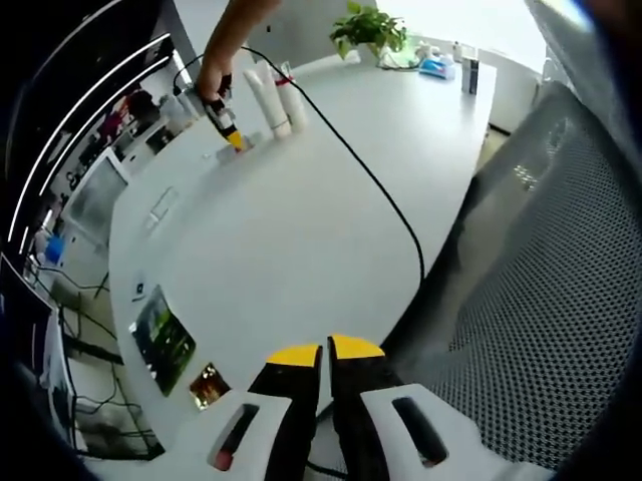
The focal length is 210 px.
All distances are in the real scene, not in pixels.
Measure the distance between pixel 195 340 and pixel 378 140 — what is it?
432 millimetres

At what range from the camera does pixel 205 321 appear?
0.747ft

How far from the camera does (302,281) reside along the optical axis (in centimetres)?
23.4

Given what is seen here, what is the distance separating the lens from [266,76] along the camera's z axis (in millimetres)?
314

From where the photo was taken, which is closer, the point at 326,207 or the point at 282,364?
the point at 282,364

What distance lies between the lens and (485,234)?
20.6 centimetres

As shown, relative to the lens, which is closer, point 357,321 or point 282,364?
point 282,364

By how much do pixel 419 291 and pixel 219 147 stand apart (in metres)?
0.580

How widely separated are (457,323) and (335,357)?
155 millimetres

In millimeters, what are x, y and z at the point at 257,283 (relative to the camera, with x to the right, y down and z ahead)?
(-82, 52, 244)

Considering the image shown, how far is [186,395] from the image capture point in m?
0.172

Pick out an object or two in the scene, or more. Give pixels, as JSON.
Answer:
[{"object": "potted plant", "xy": [370, 28]}, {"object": "black cable", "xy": [389, 199]}, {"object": "mesh chair", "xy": [548, 302]}]

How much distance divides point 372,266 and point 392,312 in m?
0.055

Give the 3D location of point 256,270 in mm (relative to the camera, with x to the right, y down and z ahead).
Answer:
(-86, 37, 255)

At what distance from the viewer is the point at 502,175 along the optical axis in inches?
8.06

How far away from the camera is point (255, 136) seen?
0.472 metres

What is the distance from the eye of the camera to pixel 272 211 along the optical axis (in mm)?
303

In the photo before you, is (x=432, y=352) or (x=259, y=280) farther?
(x=259, y=280)
